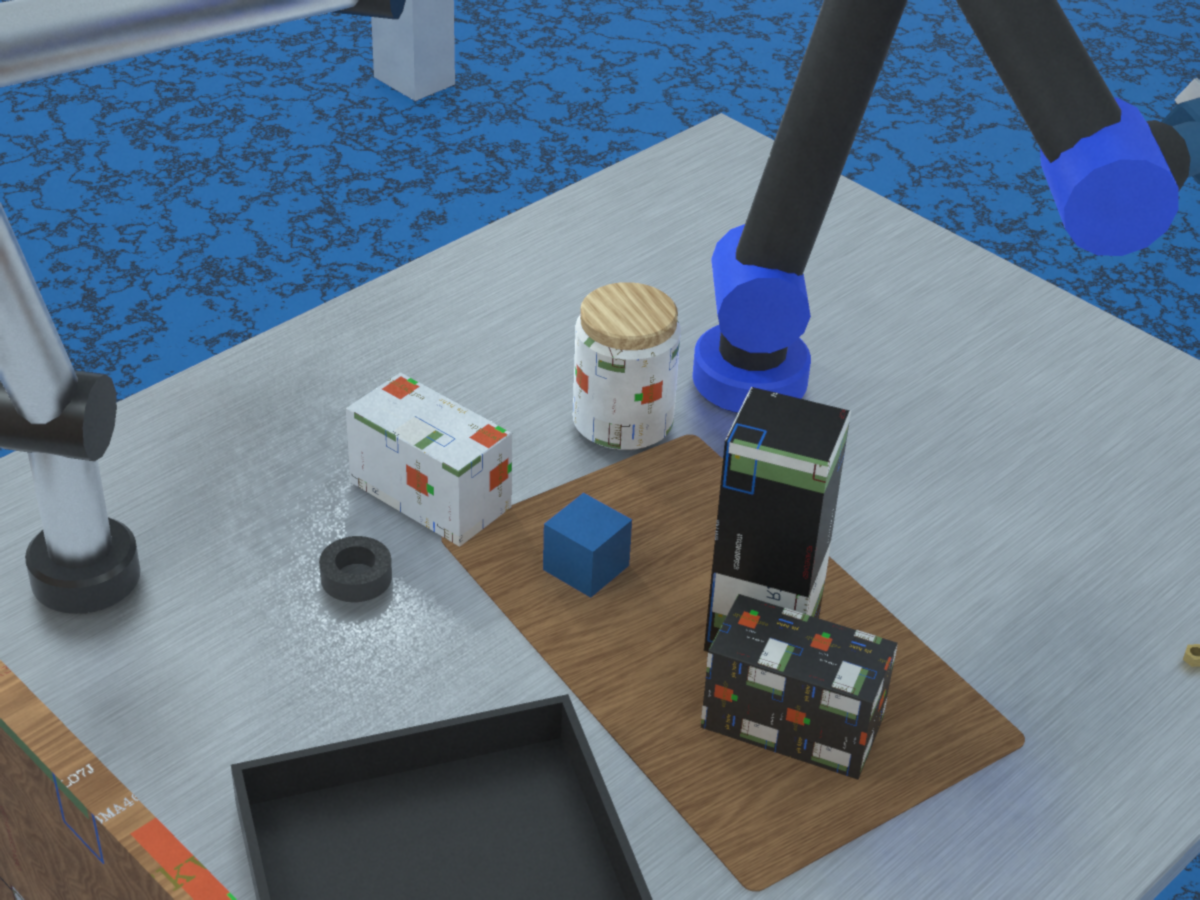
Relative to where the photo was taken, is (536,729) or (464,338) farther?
(464,338)

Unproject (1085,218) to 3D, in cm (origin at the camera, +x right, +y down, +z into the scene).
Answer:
(33.9, -16.2, 131.3)

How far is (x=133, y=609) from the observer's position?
4.776ft

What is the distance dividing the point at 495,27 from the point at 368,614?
2.898 meters

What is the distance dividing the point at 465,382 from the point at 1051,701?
1.948ft

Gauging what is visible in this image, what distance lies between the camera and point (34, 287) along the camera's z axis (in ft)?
4.105

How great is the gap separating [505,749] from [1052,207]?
258.6 centimetres

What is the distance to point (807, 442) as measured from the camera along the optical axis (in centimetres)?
130.8

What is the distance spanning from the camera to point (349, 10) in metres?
1.441

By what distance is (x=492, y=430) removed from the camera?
4.956 feet

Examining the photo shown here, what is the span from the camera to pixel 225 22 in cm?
128.9

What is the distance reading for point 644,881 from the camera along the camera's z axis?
1.223 metres

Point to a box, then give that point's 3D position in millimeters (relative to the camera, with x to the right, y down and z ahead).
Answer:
[797,685], at (138, 165, 1313)

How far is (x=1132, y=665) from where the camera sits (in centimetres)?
144.8

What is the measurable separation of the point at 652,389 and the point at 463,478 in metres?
0.197

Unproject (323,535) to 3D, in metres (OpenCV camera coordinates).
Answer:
(-0.225, 0.070, 1.529)

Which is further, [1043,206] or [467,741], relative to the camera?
[1043,206]

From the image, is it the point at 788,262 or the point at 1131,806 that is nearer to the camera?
the point at 1131,806
